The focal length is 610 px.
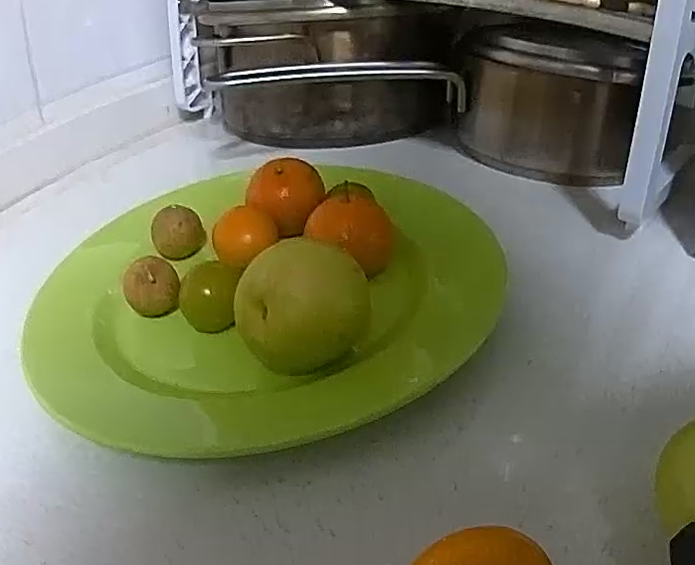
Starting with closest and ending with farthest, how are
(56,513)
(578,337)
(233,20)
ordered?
(56,513)
(578,337)
(233,20)

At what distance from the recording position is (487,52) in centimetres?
36.7

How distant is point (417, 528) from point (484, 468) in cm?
3.4

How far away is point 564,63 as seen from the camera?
334mm

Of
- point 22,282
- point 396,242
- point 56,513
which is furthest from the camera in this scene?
point 22,282

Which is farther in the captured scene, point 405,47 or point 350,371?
point 405,47

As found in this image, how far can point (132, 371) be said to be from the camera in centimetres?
23.7

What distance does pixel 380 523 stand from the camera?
0.18 meters

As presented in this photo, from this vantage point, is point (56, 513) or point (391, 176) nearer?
point (56, 513)

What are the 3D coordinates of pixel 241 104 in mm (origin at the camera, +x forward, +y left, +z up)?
(450, 84, 137)

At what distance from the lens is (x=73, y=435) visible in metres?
0.22

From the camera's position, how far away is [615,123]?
0.35 meters

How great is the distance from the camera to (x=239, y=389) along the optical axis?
22.4 cm

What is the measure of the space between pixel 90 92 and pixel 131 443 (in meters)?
0.39

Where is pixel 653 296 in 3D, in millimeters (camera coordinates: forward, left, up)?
(272, -148, -2)

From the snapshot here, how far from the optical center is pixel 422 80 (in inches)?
17.06

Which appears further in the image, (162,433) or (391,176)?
(391,176)

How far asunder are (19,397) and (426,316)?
18.3cm

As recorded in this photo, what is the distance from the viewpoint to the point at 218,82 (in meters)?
0.37

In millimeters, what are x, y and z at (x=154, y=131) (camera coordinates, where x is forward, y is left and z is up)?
(523, 175, 141)

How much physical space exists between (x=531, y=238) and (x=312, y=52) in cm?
19.8

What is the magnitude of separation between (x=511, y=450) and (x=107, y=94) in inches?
17.75

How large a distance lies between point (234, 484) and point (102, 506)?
49 millimetres
